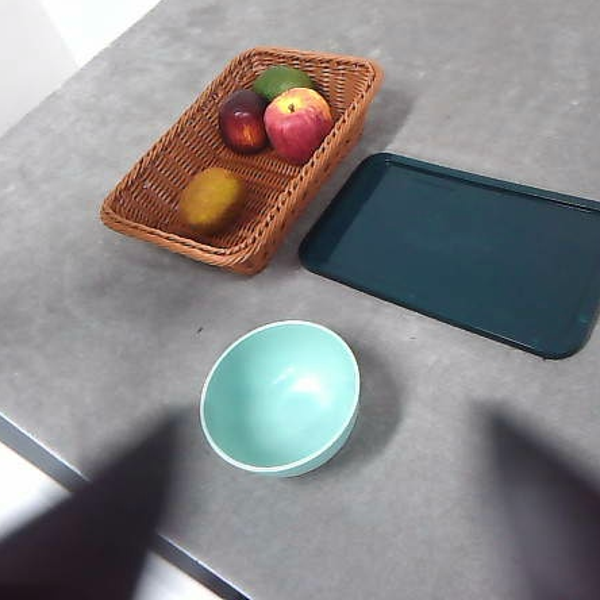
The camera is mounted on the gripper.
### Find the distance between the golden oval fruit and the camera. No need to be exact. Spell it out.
twenty-four inches

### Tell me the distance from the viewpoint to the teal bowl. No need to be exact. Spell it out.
nineteen inches

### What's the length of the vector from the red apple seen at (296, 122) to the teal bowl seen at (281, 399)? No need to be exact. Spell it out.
eleven inches

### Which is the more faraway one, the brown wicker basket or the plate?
the brown wicker basket

